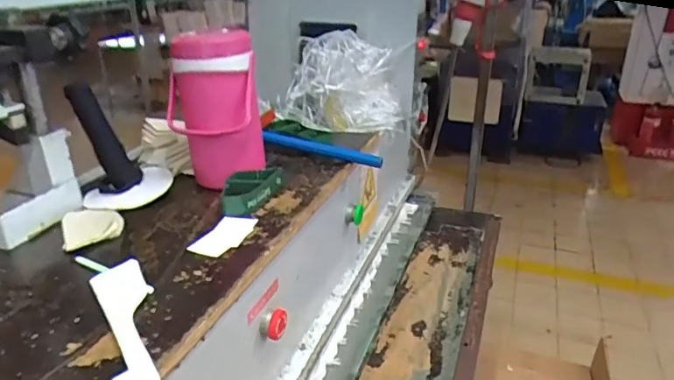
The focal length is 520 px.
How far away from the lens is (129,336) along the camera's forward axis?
494 mm

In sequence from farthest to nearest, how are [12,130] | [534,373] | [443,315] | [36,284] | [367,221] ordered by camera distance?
[534,373], [367,221], [443,315], [12,130], [36,284]

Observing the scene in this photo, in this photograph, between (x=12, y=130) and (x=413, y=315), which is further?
(x=413, y=315)

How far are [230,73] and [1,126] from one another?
1.061ft

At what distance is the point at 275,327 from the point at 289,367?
0.13 meters

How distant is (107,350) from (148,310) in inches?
2.58

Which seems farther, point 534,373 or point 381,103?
point 534,373

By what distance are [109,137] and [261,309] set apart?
0.39m

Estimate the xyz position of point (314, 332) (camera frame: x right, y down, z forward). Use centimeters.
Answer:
(-3.6, 22.8, 82.8)

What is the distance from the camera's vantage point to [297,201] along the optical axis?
2.557 feet

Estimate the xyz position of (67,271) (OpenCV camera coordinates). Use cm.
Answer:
(-33.0, 10.0, 63.3)

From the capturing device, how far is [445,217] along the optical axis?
130.3cm

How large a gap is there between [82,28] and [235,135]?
10.03 inches

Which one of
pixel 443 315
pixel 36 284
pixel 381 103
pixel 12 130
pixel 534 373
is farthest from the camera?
pixel 534 373

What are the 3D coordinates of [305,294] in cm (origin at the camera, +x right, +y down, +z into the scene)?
(-5.0, 16.4, 81.0)

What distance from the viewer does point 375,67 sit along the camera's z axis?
127.2 centimetres

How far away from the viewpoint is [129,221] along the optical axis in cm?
75.4

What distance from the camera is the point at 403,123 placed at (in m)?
1.23

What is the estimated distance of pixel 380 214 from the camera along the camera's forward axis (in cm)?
122.7

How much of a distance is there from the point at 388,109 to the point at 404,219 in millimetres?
282

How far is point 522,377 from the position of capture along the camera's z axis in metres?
1.76

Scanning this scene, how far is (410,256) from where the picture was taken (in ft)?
3.76

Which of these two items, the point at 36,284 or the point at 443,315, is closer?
the point at 36,284
